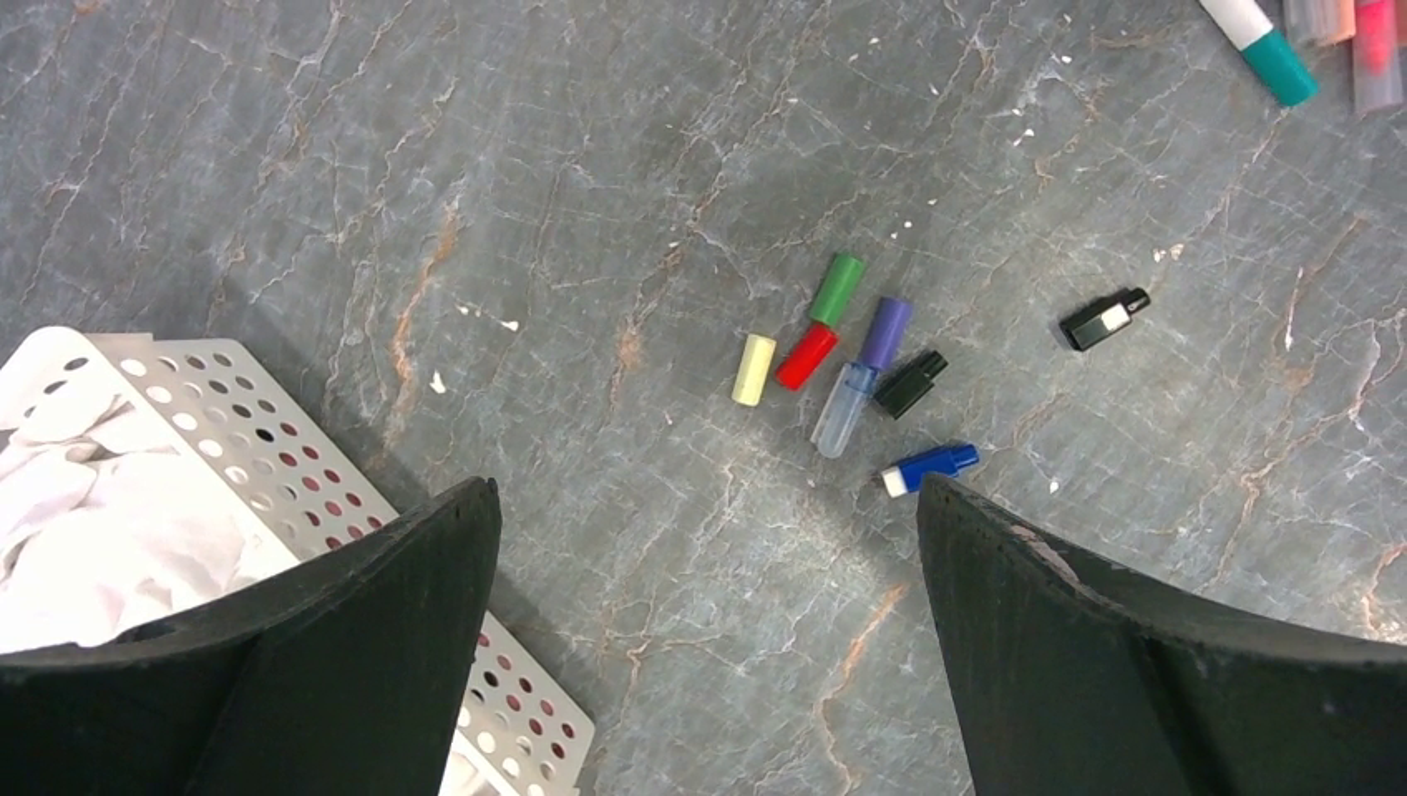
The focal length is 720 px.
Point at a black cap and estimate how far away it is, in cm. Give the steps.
Position in the image: (906, 385)
Opposite edges: (883, 407), (940, 355)
Span in the image = √((940 − 883)² + (407 − 355)²) = 77 px
Physical span ≈ 3.2 cm
Depth = focal length × physical span / span in the image = 720 × 3.2 / 77 = 29.9 cm
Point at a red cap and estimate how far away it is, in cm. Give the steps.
Position in the image: (813, 347)
Opposite edges: (784, 386), (829, 326)
Span in the image = √((829 − 784)² + (386 − 326)²) = 75 px
Physical span ≈ 3.2 cm
Depth = focal length × physical span / span in the image = 720 × 3.2 / 75 = 30.7 cm
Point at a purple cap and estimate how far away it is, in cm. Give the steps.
Position in the image: (891, 315)
Opposite edges: (872, 368), (897, 301)
Span in the image = √((897 − 872)² + (368 − 301)²) = 72 px
Physical span ≈ 3.0 cm
Depth = focal length × physical span / span in the image = 720 × 3.0 / 72 = 30.0 cm
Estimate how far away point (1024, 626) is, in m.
0.096
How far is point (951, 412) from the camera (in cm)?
31.7
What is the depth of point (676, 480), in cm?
33.7
